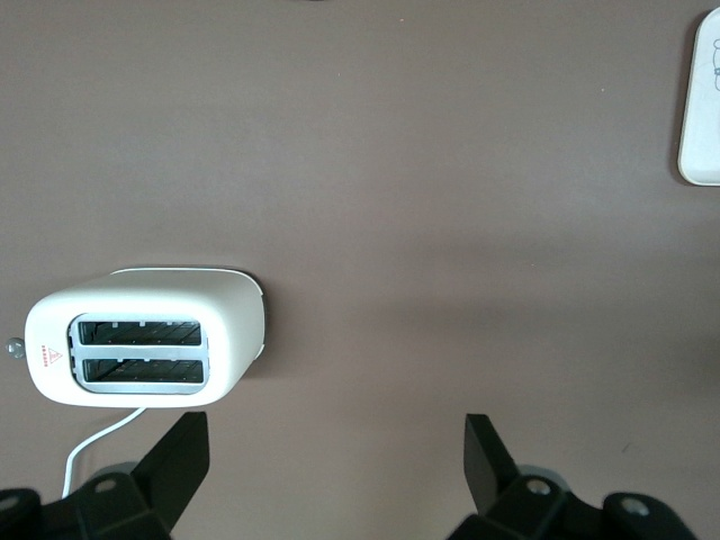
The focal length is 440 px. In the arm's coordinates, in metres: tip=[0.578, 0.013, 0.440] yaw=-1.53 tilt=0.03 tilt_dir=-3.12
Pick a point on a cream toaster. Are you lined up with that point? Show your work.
Cream toaster: at (147, 331)
Going straight down, the gripper lands at: (356, 282)
Error right in the image ≈ -0.244 m
Error up in the image ≈ -0.038 m
Image right, in the arm's axes = (cos(yaw), sin(yaw)) = (cos(-1.53), sin(-1.53)) = (0.041, -0.999)
Image up, in the arm's axes = (-sin(yaw), cos(yaw)) = (0.999, 0.041)
Move = error right × image right + error up × image up = -0.244 × (0.041, -0.999) + (-0.038) × (0.999, 0.041) = (-0.048, 0.242) m
Target = tip + move = (0.578, 0.013) + (-0.048, 0.242) = (0.530, 0.255) m
Length of the move = √((-0.048)² + 0.242²) = 0.247 m
Lined up (within 0.02 m)? 0.247 ≥ 0.02, so no
